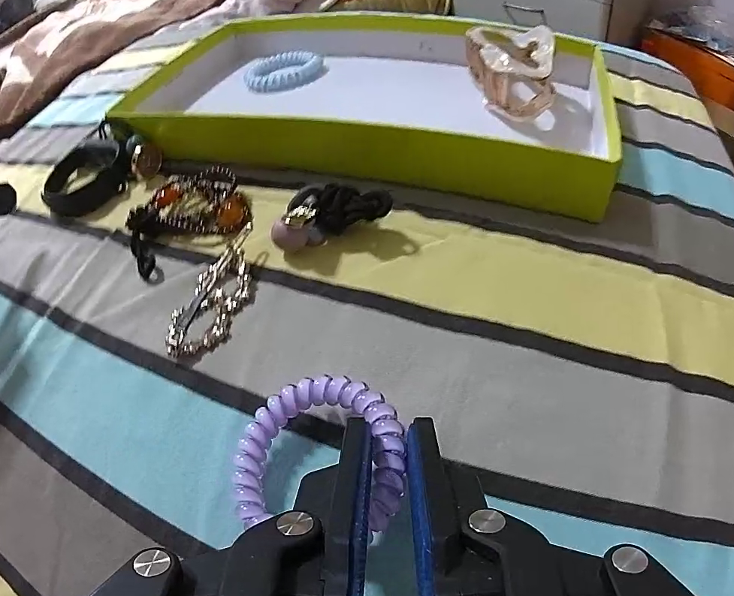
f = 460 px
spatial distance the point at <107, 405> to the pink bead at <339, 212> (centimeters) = 11.7
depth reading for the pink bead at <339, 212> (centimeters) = 18.0
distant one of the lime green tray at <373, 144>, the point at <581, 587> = lime green tray at <373, 144>
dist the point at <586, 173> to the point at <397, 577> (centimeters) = 15.9
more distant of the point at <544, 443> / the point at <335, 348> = point at <335, 348>
